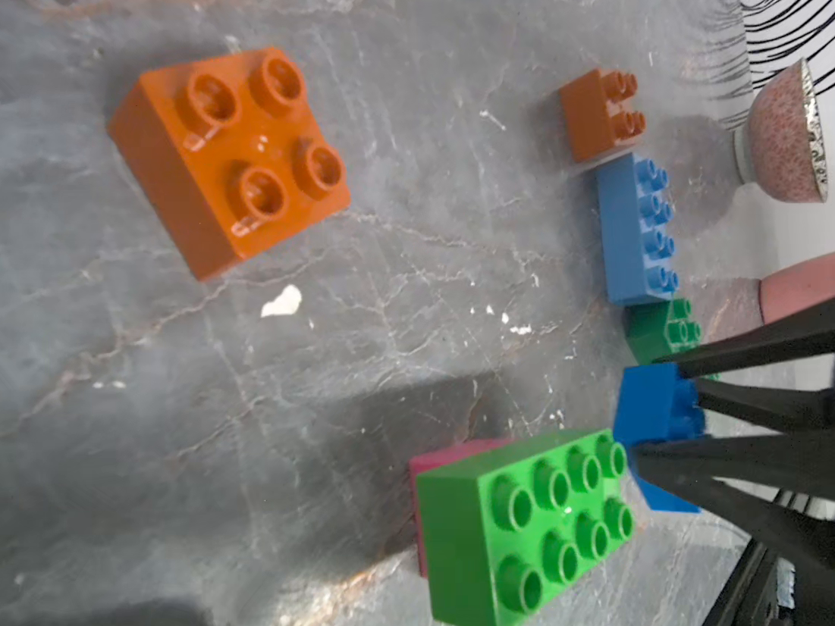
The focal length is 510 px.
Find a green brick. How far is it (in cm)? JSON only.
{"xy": [667, 332], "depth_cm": 24.6}
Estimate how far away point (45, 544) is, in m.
0.08
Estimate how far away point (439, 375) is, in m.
0.15
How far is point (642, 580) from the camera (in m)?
0.24
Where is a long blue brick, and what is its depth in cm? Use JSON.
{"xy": [636, 209], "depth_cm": 23.5}
